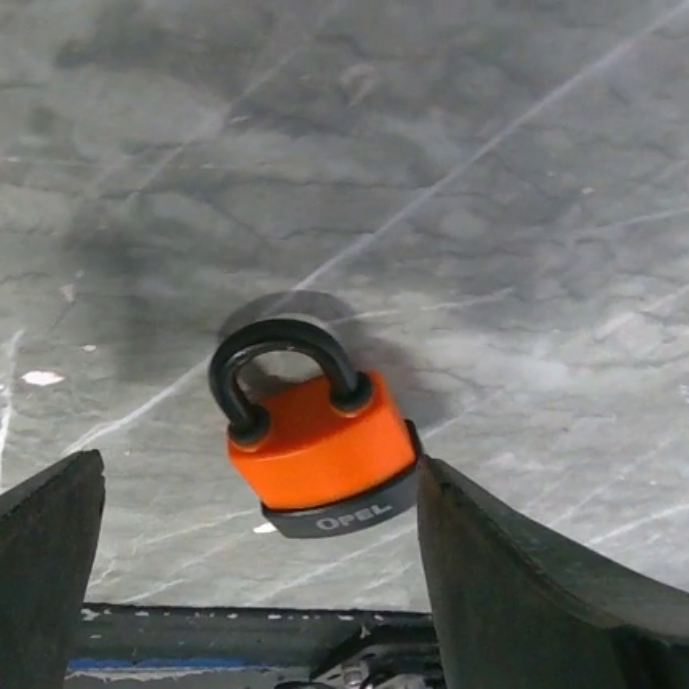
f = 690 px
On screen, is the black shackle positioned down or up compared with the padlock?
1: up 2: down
1
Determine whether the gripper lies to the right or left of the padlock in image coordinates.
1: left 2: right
1
